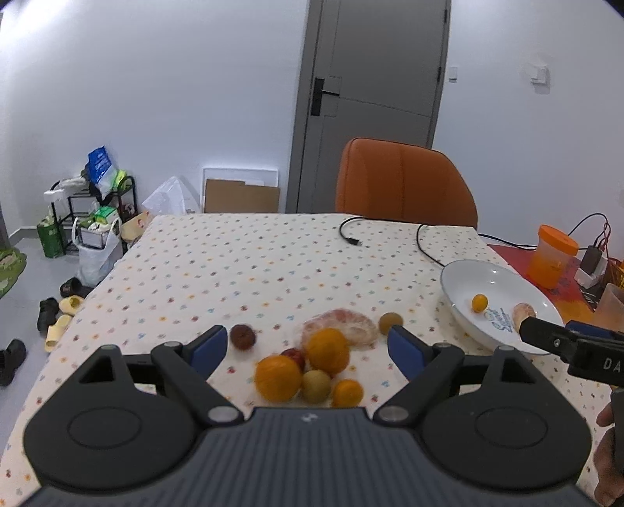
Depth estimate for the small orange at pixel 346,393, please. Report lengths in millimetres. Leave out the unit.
209

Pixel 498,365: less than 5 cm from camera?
Nope.

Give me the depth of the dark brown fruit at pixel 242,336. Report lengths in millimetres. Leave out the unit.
253

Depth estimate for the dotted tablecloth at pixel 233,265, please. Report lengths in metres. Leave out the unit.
0.382

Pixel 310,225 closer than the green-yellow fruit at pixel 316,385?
Nope.

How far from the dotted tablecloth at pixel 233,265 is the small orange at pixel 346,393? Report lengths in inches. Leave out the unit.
9.3

